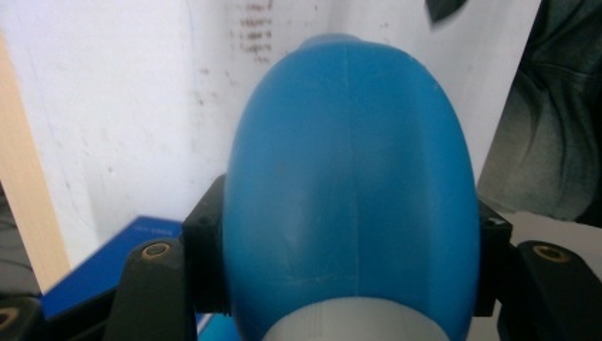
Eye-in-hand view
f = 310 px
Give me the range from the camera to the surface at (246, 39). [cm]
28.9cm.
Let me know the depth of the blue box at (117, 256). [cm]
31.5cm.
What is the distance between the camera and the bottle at (348, 192)? [cm]
6.5cm.
